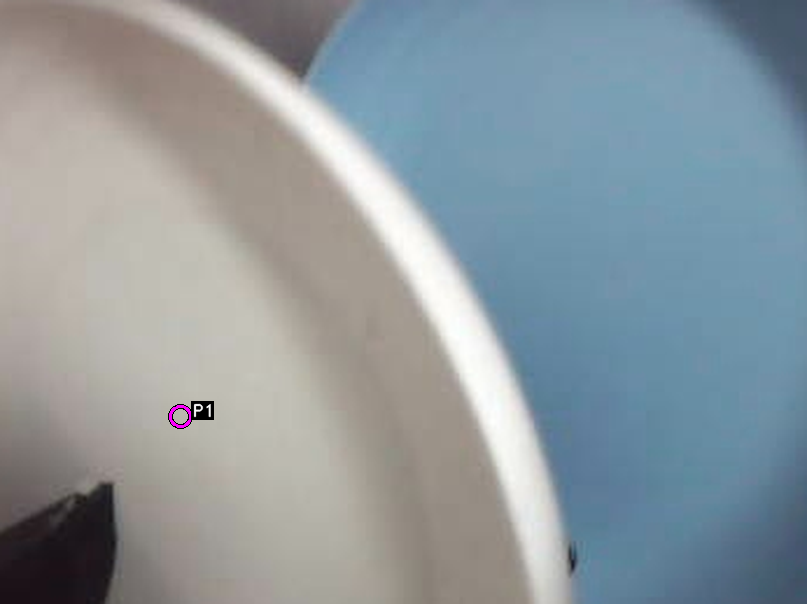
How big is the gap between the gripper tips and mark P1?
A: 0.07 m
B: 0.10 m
B: 0.10 m
